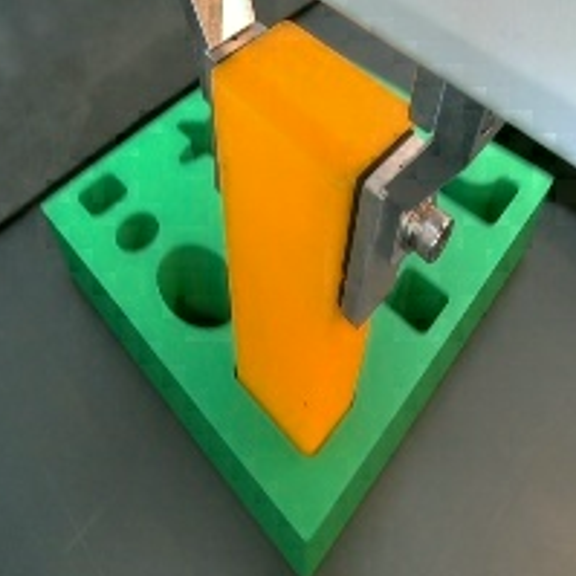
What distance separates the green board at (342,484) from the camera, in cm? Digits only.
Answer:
19.3
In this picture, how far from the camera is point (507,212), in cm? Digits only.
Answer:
27.4
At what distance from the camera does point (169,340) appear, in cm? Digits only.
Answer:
23.1
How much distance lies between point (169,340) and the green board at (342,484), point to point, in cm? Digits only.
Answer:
10.3
